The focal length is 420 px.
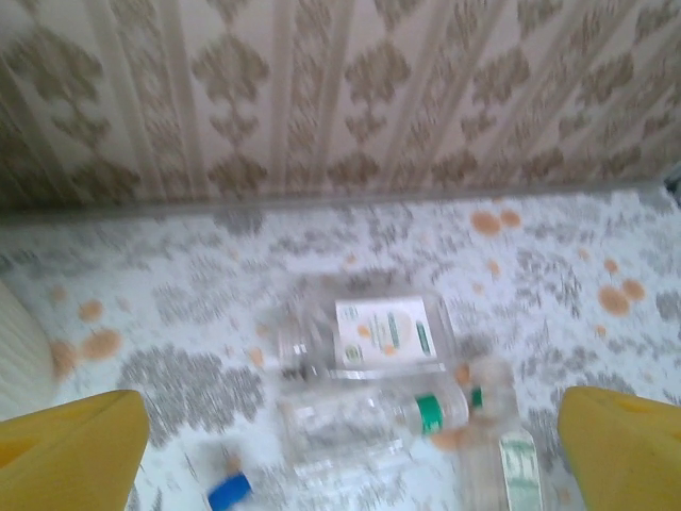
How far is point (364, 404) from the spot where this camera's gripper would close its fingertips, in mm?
318

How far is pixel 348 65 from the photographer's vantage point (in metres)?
0.395

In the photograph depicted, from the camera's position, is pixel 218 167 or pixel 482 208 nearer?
pixel 218 167

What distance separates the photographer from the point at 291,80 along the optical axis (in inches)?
15.61

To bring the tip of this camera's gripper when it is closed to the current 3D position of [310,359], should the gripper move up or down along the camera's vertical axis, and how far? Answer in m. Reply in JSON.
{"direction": "down", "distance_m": 0.054}

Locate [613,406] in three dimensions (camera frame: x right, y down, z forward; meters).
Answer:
(0.051, 0.028, 0.078)

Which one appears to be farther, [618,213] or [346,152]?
[618,213]

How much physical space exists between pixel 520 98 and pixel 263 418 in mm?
442

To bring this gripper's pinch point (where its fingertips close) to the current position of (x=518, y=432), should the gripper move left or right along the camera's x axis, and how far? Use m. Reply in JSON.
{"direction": "right", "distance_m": 0.144}

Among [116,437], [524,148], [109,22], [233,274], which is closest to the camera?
[116,437]

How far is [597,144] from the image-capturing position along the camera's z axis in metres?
0.579

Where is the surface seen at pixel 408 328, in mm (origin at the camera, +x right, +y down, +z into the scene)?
(59, 67, 386)

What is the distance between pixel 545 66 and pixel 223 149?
0.359m

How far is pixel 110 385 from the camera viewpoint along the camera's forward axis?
364 millimetres

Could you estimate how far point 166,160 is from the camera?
448mm

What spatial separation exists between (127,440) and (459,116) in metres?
0.477

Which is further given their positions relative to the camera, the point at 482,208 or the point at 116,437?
the point at 482,208

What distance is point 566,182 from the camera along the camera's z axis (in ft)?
2.091

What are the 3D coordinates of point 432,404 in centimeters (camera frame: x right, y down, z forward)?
(7.6, 12.7, 35.5)

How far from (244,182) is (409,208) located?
20.9 cm

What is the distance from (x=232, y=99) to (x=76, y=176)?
7.65 inches

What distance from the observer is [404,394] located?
0.361 m

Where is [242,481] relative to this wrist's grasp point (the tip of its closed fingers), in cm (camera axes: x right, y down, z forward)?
(-7.8, 13.4, 21.4)

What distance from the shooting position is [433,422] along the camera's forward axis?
0.349m

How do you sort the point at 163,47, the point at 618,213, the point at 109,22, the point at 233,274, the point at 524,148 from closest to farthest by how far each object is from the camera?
1. the point at 109,22
2. the point at 163,47
3. the point at 233,274
4. the point at 524,148
5. the point at 618,213

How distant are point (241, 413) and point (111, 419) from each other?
0.312m

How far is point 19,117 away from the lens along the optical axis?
1.222 ft
